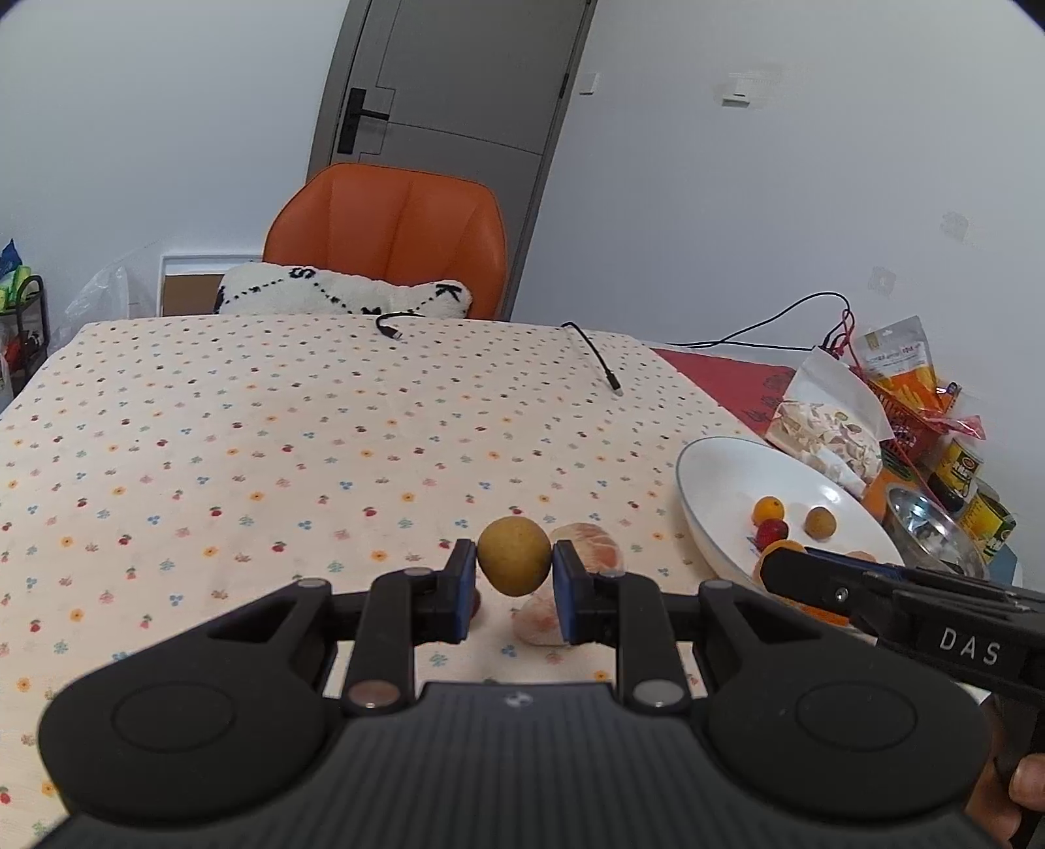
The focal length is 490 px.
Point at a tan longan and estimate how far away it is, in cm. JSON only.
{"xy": [513, 556], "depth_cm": 14.6}
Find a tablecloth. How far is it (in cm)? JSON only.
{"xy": [262, 425], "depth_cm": 30.2}
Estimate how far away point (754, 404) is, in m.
0.604
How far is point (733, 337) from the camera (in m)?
1.057
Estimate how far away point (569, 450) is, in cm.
37.6
